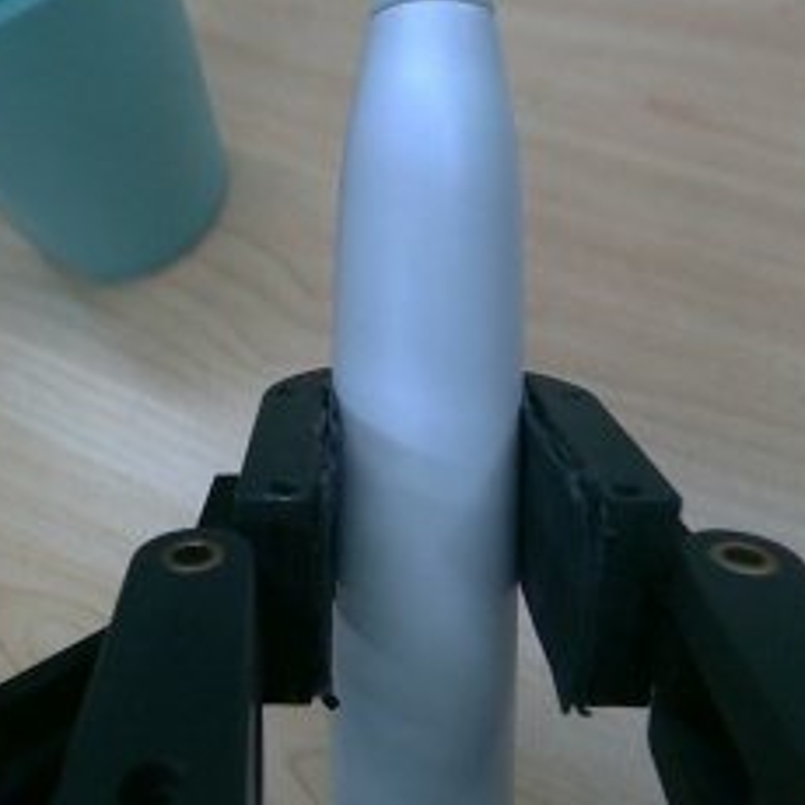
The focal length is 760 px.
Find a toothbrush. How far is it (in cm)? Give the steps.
Location: (428, 341)
Opposite edges: (337, 384), (519, 384)
Span in the image = 519 - 337 = 182 px
Physical span ~ 2.2 cm
Depth = focal length * physical span / span in the image = 760 * 2.2 / 182 = 9.2 cm
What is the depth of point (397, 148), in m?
0.090
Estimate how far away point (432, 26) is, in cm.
9.2
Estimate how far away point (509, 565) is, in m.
0.093
